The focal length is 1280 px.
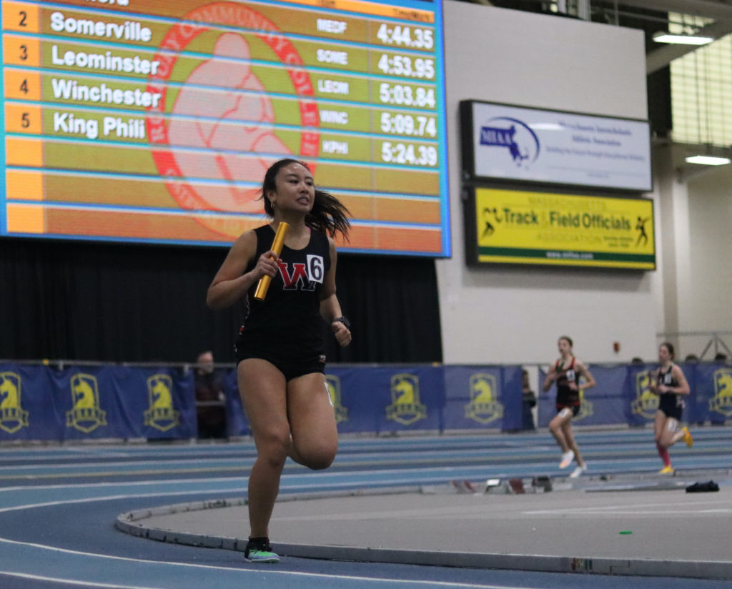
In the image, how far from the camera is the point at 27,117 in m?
21.3

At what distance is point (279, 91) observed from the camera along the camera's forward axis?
2408 centimetres

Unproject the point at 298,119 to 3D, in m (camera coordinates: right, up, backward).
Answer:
(-1.28, 3.33, -24.27)

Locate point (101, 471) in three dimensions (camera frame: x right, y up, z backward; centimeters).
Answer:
(-333, -223, -1612)

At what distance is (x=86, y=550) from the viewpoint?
7684 mm

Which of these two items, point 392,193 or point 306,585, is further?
point 392,193

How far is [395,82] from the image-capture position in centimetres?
2550

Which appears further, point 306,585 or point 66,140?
point 66,140

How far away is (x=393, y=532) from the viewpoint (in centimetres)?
833

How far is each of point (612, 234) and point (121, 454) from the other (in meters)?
15.9

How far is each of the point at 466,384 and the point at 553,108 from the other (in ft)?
29.3

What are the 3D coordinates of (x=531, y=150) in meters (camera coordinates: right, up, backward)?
(3.87, 3.37, -29.92)

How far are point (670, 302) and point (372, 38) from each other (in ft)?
54.3

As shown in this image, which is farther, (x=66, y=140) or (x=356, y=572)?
(x=66, y=140)

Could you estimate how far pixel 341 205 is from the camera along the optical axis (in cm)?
708

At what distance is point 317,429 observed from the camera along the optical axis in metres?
6.47

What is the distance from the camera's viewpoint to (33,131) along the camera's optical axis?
21328 millimetres

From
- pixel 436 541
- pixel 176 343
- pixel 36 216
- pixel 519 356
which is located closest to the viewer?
pixel 436 541

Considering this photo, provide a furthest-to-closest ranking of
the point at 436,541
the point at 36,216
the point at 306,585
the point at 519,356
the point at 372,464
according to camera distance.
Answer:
1. the point at 519,356
2. the point at 36,216
3. the point at 372,464
4. the point at 436,541
5. the point at 306,585

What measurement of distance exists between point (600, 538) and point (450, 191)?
21946 mm

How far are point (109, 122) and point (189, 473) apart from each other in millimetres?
8385

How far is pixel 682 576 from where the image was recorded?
591cm

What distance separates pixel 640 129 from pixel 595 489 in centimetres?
2083
